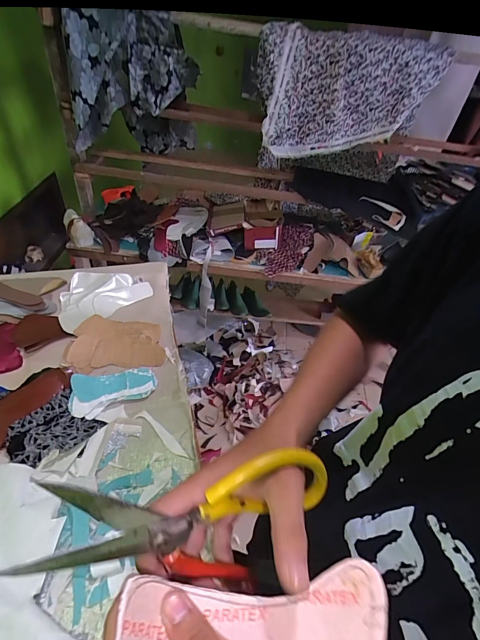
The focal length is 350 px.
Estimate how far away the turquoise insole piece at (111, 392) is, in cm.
75.4
